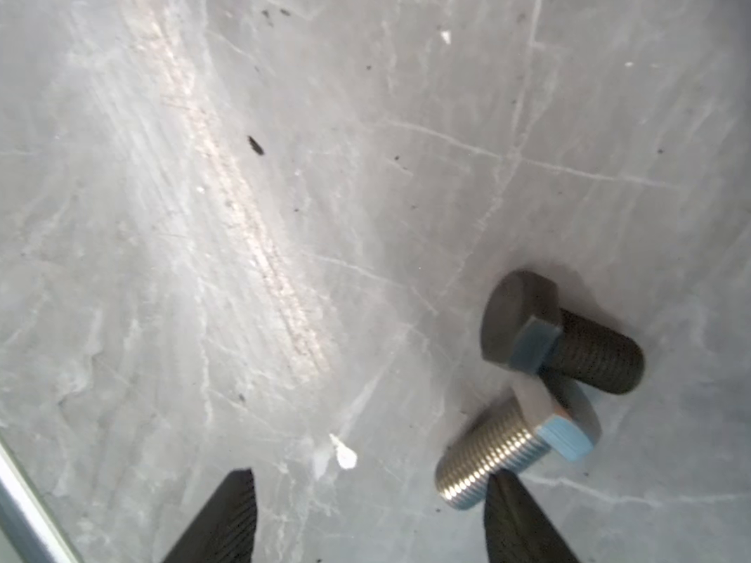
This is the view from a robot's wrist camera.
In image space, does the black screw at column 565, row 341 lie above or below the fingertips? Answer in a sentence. In the picture, the black screw at column 565, row 341 is above the fingertips.
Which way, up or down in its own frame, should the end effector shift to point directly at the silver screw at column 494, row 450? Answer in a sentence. In the gripper frame, the vertical direction toward the silver screw at column 494, row 450 is down.
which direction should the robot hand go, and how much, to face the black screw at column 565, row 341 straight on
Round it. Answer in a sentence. Move 5 cm to the right and 1 cm up to align with the black screw at column 565, row 341.
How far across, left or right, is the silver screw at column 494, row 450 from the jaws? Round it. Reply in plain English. 4 cm to the right to line up with the silver screw at column 494, row 450.
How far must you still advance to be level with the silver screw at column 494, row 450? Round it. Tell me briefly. Looks like 3 cm.
